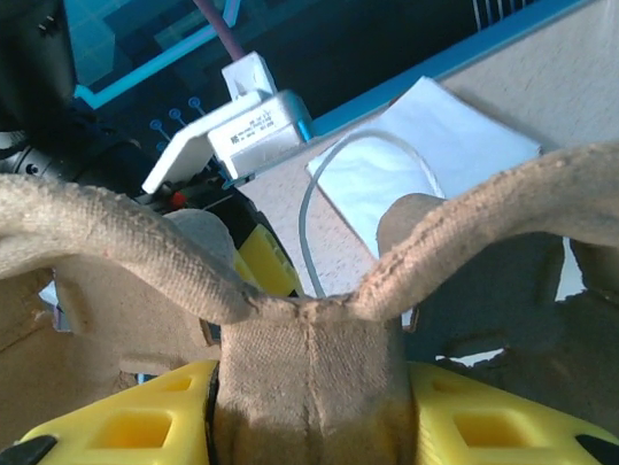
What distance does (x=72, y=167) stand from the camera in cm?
20.2

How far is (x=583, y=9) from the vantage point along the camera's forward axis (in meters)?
0.628

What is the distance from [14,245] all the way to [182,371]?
3.8 centimetres

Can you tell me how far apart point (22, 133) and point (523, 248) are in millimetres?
201

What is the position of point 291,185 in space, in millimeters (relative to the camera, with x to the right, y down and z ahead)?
(-28, -72, 686)

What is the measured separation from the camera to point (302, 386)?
64 millimetres

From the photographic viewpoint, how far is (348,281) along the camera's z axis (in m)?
0.549

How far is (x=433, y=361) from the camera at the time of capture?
3.68 inches

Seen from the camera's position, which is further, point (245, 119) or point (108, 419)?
point (245, 119)

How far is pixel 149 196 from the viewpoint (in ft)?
0.672

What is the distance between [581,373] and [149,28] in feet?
2.117

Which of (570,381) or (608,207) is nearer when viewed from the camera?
(608,207)

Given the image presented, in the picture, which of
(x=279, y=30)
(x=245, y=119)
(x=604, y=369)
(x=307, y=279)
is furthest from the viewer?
(x=279, y=30)

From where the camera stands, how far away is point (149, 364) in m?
0.095

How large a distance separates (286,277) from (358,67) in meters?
0.543

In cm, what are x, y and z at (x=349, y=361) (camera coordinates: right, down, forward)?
(0.6, 1.8, 6.4)

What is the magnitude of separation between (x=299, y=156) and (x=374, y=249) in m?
0.279

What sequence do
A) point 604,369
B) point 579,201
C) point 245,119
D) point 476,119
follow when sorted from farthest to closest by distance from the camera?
1. point 476,119
2. point 245,119
3. point 604,369
4. point 579,201

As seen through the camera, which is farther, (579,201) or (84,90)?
(84,90)

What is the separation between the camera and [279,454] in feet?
0.226

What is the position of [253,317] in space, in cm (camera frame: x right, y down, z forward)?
(-0.8, 1.2, 6.3)

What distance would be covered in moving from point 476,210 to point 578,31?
0.706 m

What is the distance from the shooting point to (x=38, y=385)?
0.323ft
